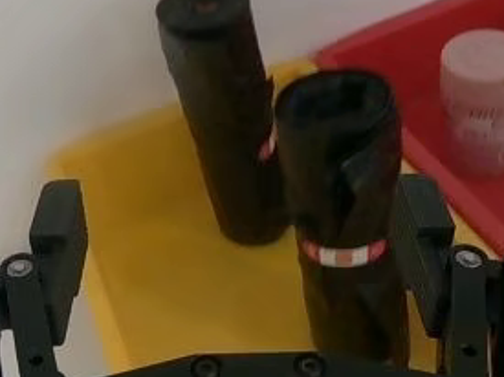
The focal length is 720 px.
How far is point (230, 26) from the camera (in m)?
0.34
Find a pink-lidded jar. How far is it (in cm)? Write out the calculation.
Position in the image: (482, 63)
Edges: (485, 30), (485, 174)
Size in pixels = 174 − 30 = 144 px
Physical size ≈ 8.9 cm
Depth = focal length × physical size / size in pixels = 720 × 8.9 / 144 = 44.5 cm
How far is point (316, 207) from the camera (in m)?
0.29
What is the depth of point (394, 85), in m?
0.49
